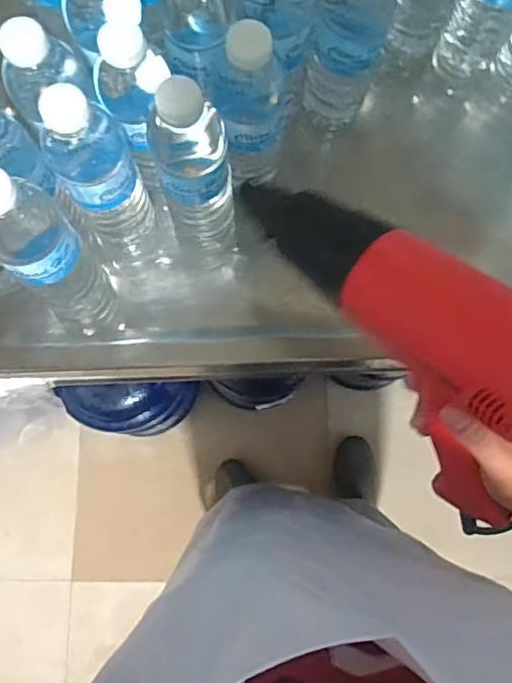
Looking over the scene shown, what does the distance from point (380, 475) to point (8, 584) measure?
91.0 centimetres

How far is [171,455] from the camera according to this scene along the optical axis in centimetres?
137.7

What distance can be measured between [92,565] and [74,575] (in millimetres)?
46

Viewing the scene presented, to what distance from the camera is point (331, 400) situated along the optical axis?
133.8 cm

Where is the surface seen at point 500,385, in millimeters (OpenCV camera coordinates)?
(127, 23, 297)

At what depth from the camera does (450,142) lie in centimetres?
60.0

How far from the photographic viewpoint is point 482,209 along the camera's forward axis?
61.2 centimetres

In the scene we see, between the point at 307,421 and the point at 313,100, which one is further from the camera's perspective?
the point at 307,421

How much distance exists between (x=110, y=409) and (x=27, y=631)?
0.672 meters

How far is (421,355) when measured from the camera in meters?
0.327

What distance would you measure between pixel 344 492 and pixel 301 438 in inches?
6.24

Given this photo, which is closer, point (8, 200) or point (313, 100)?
point (8, 200)

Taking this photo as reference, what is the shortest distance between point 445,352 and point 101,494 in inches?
47.91

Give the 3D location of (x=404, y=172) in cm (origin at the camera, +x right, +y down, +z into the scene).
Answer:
(16.2, -18.4, 61.3)

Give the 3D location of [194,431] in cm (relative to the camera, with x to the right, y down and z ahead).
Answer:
(-15.1, 21.8, 137.6)

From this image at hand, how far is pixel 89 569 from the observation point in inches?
53.80

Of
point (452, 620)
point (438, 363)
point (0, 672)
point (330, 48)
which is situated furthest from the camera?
point (0, 672)

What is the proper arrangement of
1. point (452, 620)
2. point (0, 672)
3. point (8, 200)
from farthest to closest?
point (0, 672), point (8, 200), point (452, 620)

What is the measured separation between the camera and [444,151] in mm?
603

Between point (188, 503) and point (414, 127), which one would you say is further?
point (188, 503)

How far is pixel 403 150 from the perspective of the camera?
60.9cm

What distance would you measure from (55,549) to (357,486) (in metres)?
0.734

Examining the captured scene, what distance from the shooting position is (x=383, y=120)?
0.607 m
